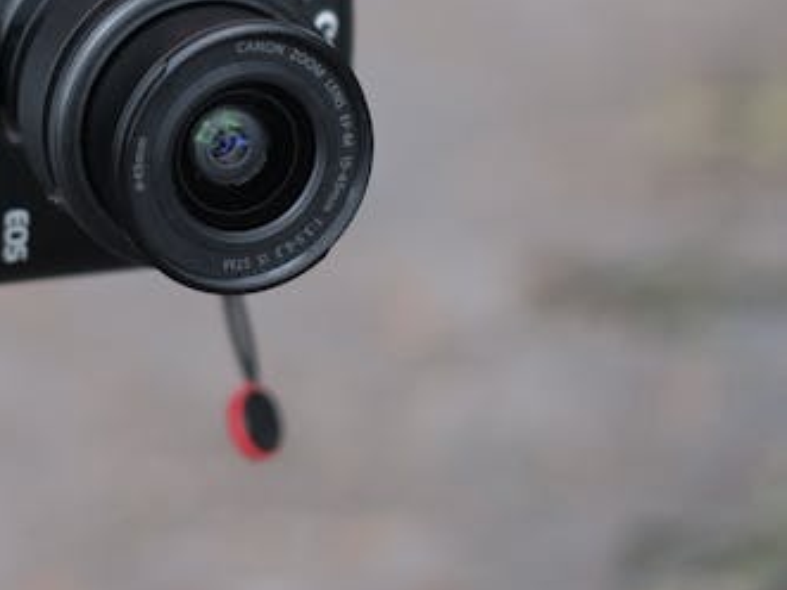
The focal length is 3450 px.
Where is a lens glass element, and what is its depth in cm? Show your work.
Position in the image: (246, 160)
Edge pixels: (191, 212), (298, 105)
Size in pixels = sqrt((298 - 191)**2 + (212 - 105)**2) = 151 px
Real size ~ 2.8 cm
Depth = focal length * real size / size in pixels = 3450 * 2.8 / 151 = 64.0 cm
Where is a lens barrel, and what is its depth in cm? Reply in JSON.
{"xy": [189, 113], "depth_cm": 61.3}
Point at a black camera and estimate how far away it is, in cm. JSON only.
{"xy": [117, 65], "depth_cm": 62.9}
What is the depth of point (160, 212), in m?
0.613
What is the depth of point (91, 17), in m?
0.639
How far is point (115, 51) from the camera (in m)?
0.631
